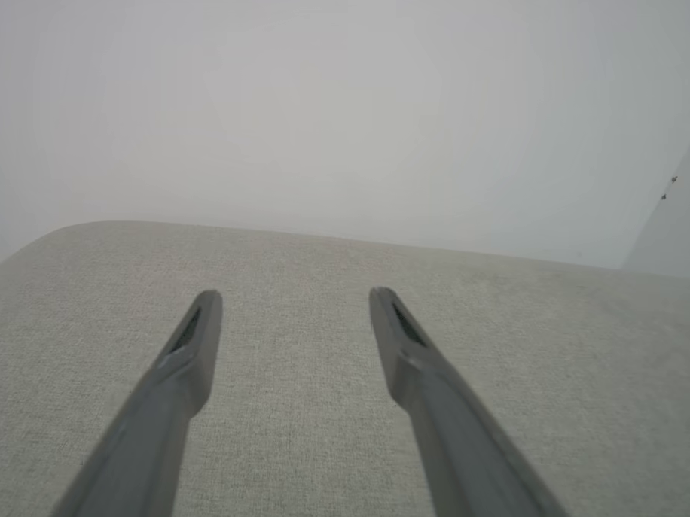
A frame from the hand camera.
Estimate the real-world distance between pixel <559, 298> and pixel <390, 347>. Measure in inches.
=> 15.4
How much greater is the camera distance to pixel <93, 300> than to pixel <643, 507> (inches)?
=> 3.1
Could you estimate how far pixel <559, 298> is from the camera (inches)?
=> 16.2
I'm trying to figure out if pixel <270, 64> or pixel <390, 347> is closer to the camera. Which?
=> pixel <390, 347>
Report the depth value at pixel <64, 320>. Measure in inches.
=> 11.4
